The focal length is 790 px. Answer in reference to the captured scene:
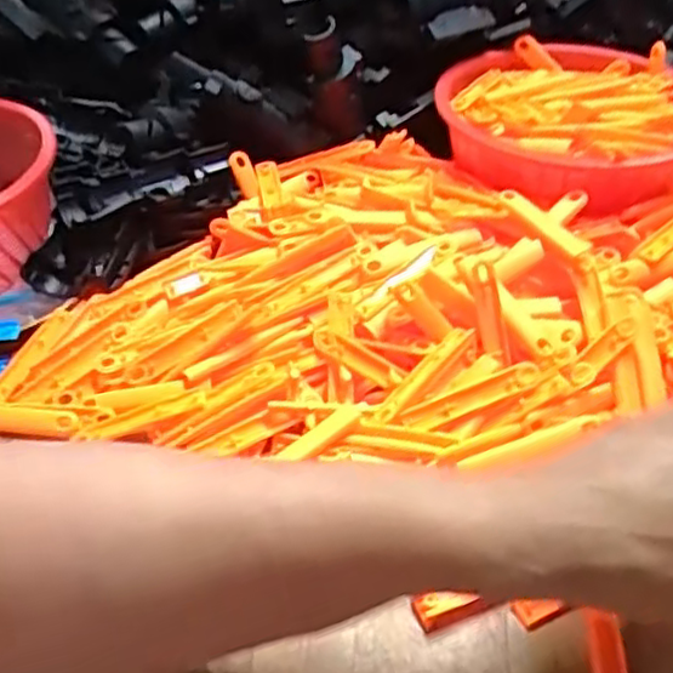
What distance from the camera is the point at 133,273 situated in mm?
517

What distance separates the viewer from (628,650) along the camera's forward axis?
0.321m

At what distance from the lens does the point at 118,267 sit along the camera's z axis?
1.675 ft

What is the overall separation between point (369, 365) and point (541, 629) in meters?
0.164

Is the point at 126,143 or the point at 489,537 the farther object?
the point at 126,143

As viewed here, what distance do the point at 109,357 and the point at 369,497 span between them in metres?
0.255

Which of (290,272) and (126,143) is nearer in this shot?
(290,272)

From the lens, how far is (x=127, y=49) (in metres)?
0.590

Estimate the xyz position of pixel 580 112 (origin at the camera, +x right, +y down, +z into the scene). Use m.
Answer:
(0.158, -0.145, 0.516)

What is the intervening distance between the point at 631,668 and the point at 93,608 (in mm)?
212

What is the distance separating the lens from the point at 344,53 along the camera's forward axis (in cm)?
55.6

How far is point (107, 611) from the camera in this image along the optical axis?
0.834ft

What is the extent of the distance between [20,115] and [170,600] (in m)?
0.412

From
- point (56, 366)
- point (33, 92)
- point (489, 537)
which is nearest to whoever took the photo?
point (489, 537)

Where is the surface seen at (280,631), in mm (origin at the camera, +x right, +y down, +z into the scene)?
(-20, 106, 283)

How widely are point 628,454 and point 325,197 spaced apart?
0.309 metres

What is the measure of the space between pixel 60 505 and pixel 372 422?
0.194 meters

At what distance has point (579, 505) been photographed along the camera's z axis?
25.2cm

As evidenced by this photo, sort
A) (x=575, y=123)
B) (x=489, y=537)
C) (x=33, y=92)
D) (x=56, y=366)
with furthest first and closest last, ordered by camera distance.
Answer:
(x=33, y=92) > (x=575, y=123) > (x=56, y=366) > (x=489, y=537)

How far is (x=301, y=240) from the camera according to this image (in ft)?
1.618

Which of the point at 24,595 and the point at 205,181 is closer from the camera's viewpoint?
the point at 24,595

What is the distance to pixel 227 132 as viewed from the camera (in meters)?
0.552

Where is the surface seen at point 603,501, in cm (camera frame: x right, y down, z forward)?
(8.6, 5.3, 25.4)
